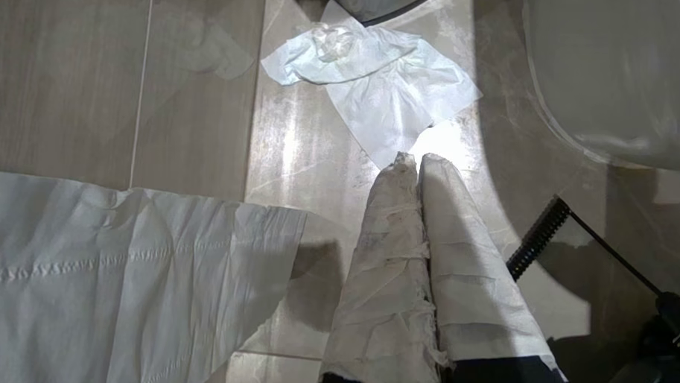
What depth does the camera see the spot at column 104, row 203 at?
Roughly 140 millimeters from the viewpoint.
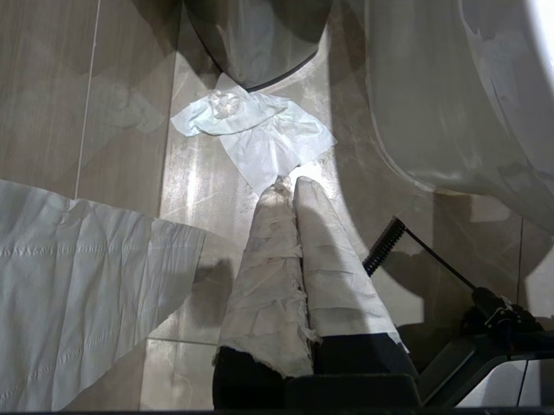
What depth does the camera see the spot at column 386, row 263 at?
Roughly 623 millimeters from the viewpoint.
